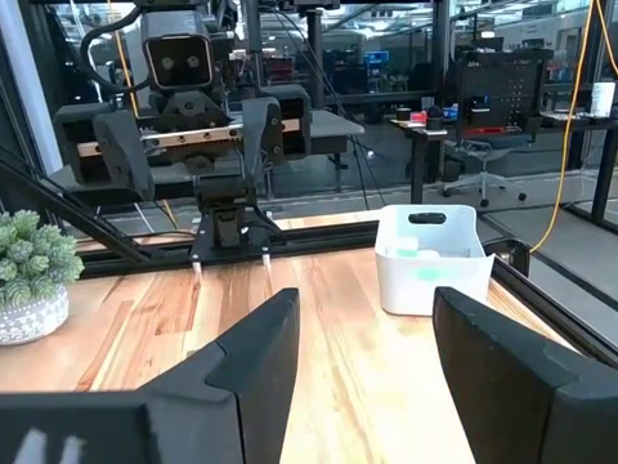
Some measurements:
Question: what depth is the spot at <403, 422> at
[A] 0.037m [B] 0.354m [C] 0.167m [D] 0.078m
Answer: B

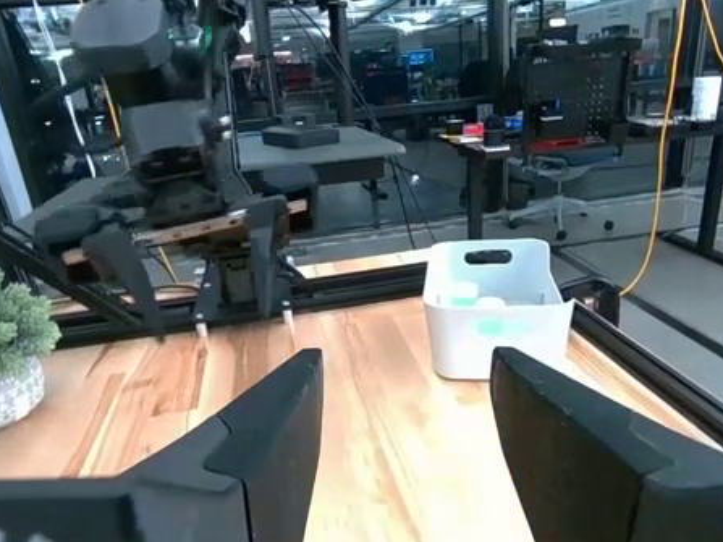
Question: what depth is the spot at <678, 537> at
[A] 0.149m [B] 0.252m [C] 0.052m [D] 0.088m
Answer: C

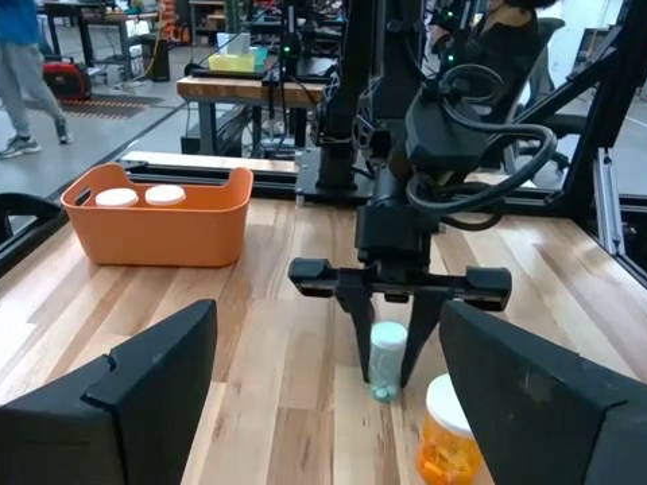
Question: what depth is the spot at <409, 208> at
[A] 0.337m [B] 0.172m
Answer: A

